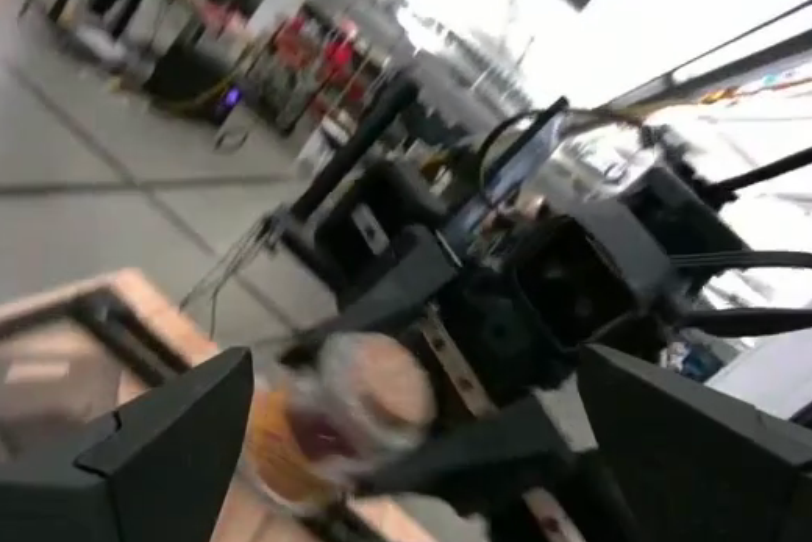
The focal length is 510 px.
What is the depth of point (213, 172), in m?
4.087
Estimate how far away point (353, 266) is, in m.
0.248
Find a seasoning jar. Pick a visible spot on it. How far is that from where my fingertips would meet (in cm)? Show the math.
Where the fingertips would meet: at (418, 366), depth ≈ 11.0 cm
Seasoning jar: at (338, 420), depth ≈ 14.1 cm
Ahead = object depth - fingertip depth = 14.1 - 11.0 = 3.1 cm
Right of the fingertips ≈ -1.9 cm
Down from the fingertips ≈ 2.1 cm
Total distance = √(ahead² + right² + down²) = √(3.1² + (-1.9)² + 2.1²) = 4.2 cm
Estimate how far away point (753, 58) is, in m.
2.014
